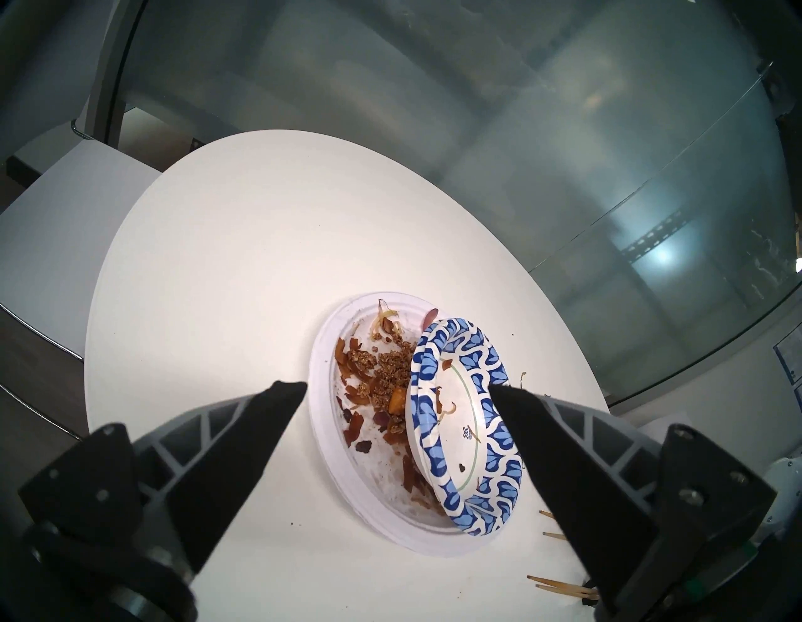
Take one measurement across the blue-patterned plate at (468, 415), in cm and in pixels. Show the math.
Physical size ≈ 16.5 cm
Edges: (442, 319), (480, 535)
Size in the image = √((480 - 442)² + (535 - 319)²) = 219 px
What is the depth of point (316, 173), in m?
0.432
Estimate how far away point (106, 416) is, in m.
0.145
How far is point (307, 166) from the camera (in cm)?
43.0
